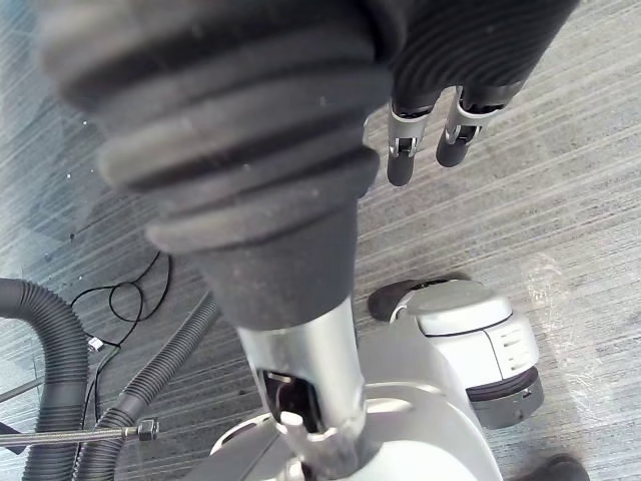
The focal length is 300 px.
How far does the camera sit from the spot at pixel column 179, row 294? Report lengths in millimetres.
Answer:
Looking through the camera, the spot at pixel column 179, row 294 is about 722 millimetres away.
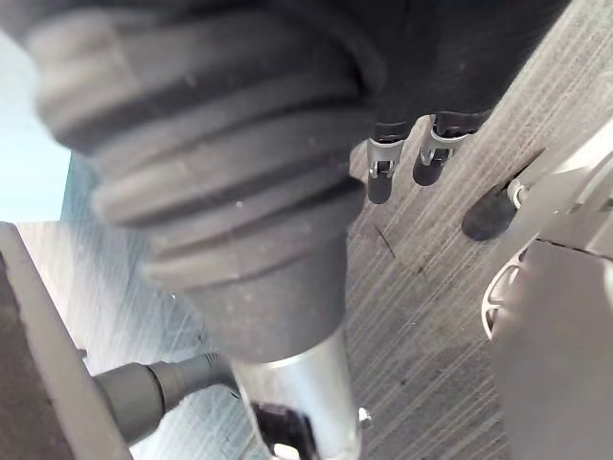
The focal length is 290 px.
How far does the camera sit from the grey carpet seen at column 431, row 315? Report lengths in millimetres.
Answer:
Looking through the camera, the grey carpet seen at column 431, row 315 is about 580 millimetres away.
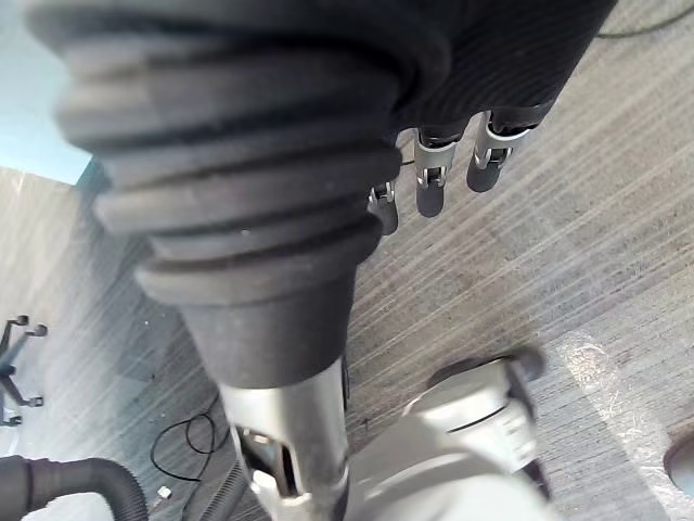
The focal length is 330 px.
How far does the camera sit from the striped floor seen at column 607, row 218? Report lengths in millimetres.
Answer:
Looking through the camera, the striped floor seen at column 607, row 218 is about 505 millimetres away.
